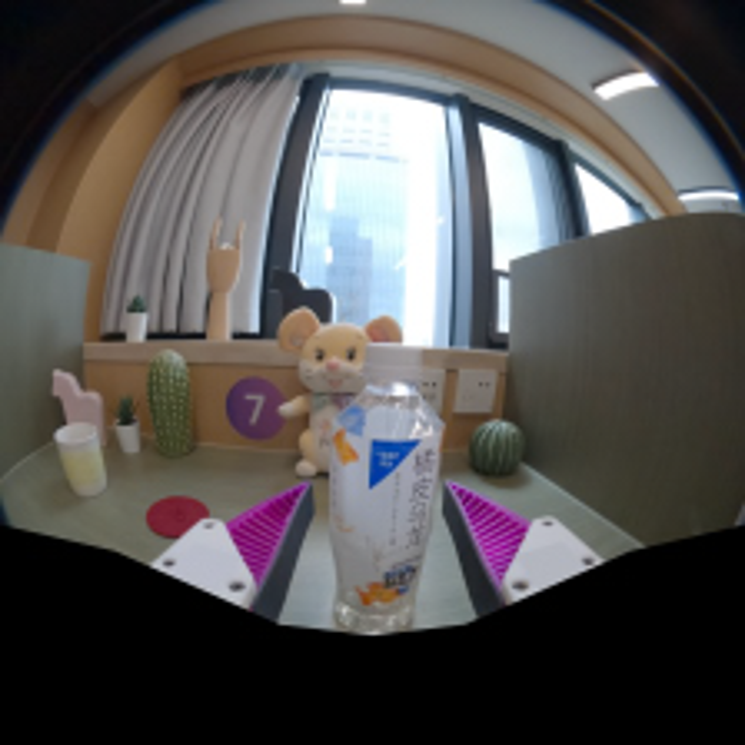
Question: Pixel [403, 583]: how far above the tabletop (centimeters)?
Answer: 7.0 centimetres.

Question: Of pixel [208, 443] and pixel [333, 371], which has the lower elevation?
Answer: Pixel [208, 443].

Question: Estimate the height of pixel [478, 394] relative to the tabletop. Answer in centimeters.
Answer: 11.6 centimetres.

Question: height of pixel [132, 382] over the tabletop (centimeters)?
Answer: 11.9 centimetres.

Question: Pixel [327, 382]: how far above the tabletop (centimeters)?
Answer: 15.0 centimetres.

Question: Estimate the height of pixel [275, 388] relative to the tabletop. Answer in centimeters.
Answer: 12.0 centimetres.

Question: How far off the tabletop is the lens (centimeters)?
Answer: 21.7 centimetres.

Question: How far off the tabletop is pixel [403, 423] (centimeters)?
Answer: 17.7 centimetres.

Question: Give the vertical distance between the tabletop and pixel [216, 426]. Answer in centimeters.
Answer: 4.2 centimetres.

